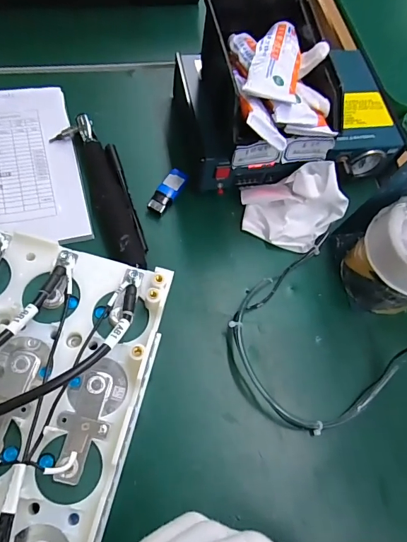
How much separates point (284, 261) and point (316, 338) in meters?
0.09

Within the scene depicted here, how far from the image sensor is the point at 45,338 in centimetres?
21.8

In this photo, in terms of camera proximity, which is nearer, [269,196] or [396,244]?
[396,244]

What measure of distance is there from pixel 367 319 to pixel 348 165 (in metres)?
0.17

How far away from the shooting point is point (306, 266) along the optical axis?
439mm

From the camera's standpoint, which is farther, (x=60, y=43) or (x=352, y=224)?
(x=60, y=43)

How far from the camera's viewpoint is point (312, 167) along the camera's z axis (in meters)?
0.43

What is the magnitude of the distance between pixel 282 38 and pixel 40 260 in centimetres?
31.2

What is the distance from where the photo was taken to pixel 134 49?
1.994 ft

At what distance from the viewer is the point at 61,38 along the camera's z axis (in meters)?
0.56

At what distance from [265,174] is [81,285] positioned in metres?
0.28

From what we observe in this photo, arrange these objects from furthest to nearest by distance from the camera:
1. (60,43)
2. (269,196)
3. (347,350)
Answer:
(60,43), (269,196), (347,350)

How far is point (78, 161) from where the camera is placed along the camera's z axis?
449mm

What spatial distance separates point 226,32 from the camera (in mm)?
431

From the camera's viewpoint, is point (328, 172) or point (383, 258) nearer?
point (383, 258)

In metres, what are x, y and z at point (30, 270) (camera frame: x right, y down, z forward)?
(-0.104, 0.000, 0.234)

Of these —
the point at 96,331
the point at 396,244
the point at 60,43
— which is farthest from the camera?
the point at 60,43

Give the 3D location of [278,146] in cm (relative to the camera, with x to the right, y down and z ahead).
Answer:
(6.5, -10.7, 34.8)

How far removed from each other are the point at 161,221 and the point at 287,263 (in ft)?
0.48

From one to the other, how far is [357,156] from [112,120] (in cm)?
29.0

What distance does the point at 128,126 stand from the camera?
1.608ft

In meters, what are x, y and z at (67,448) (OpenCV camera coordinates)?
(-0.070, 0.091, 0.195)

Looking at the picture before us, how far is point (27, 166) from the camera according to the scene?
43.7 centimetres
